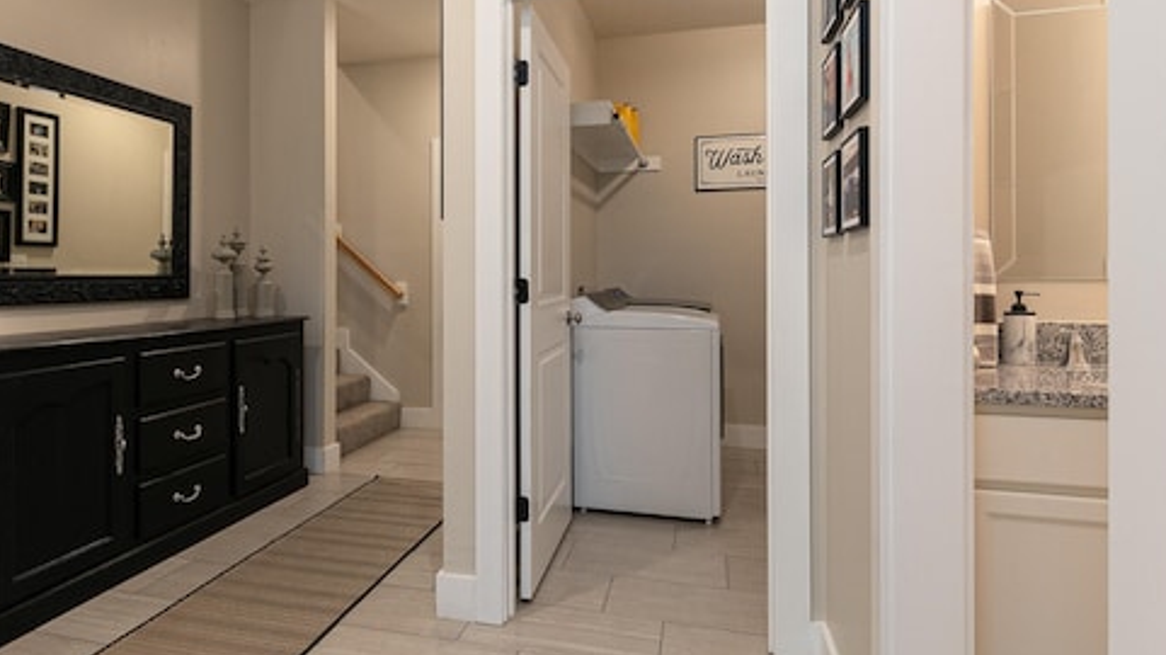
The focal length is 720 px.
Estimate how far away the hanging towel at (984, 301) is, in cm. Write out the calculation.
Edge pixels: (985, 233), (985, 369)
True size ≈ 34.5 cm
Size in the image = 369 - 233 = 136 px
Distance = focal length * true size / size in the image = 720 * 34.5 / 136 = 182.6 cm
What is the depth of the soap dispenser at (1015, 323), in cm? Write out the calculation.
Edge pixels: (1020, 290), (1017, 366)
True size ≈ 19.2 cm
Size in the image = sqrt((1020 - 1017)^2 + (366 - 290)^2) = 76 px
Distance = focal length * true size / size in the image = 720 * 19.2 / 76 = 181.9 cm
